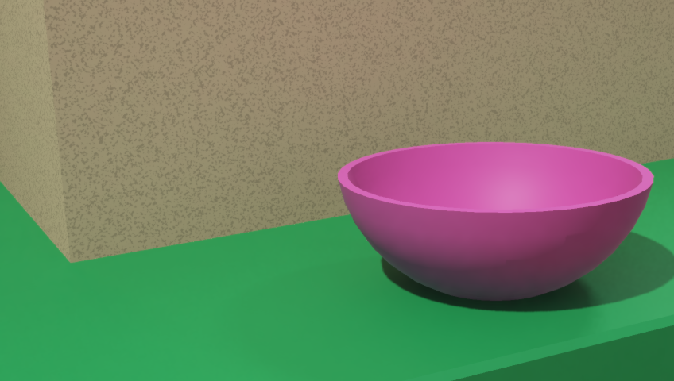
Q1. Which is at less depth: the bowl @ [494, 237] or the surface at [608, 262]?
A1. The bowl @ [494, 237]

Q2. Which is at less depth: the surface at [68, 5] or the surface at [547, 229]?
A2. The surface at [547, 229]

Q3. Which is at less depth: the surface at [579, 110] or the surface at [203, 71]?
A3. The surface at [203, 71]

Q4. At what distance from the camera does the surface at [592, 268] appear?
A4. About 10.2 inches

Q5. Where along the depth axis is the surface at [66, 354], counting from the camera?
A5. About 9.3 inches

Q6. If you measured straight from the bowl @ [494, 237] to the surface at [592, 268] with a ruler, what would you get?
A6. About 1.6 inches

